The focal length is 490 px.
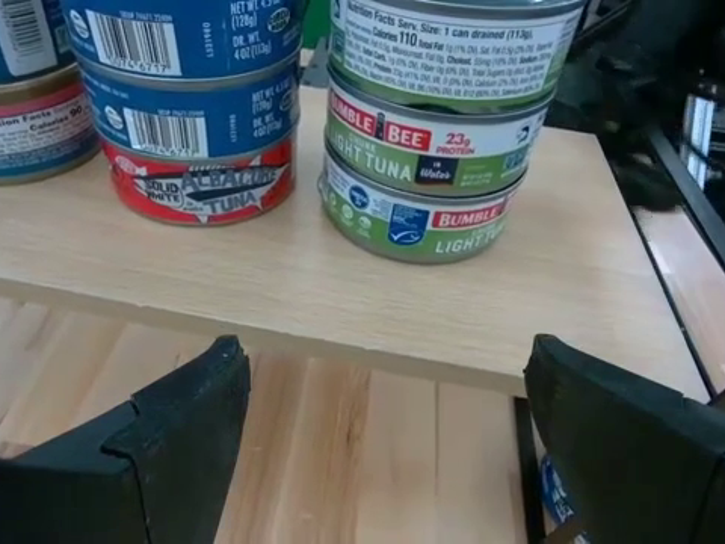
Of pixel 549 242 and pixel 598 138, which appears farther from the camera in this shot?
pixel 598 138

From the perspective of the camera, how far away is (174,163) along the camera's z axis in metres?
0.20

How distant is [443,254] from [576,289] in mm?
62

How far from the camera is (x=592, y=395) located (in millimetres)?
82

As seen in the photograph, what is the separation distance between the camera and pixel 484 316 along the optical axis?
0.20 metres

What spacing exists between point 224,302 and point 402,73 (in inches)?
4.21

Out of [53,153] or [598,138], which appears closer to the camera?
[53,153]

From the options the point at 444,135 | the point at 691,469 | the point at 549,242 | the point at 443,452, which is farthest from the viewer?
the point at 443,452

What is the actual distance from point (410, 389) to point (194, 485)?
0.30 meters

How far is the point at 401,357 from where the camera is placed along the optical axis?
0.602 feet

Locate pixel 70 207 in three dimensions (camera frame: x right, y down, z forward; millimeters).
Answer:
(-136, -30, 221)

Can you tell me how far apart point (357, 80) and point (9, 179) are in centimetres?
17.3

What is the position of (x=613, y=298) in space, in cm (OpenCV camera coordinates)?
(11.0, 1.2, 21.9)

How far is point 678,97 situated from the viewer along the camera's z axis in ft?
1.12

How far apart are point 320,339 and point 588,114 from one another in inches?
10.73

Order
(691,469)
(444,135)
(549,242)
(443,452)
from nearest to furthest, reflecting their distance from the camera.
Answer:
(691,469), (444,135), (549,242), (443,452)

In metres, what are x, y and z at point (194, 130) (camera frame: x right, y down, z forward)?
(-0.065, -0.055, 0.187)

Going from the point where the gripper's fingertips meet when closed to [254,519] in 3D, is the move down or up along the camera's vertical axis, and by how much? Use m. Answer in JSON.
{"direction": "down", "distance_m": 0.127}

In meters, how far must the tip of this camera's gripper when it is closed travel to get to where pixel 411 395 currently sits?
0.27

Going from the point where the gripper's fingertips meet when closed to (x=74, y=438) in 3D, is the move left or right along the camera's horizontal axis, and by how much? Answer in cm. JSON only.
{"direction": "left", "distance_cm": 4.2}

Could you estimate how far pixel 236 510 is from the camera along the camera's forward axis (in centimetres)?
28.8

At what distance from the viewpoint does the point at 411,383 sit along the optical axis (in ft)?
1.22

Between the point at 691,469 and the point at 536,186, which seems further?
the point at 536,186

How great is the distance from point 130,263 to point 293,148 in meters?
0.09

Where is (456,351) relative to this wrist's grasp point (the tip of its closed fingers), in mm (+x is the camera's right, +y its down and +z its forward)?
(30, 10, 77)

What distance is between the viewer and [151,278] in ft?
0.64

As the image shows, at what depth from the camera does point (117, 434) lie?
62 mm
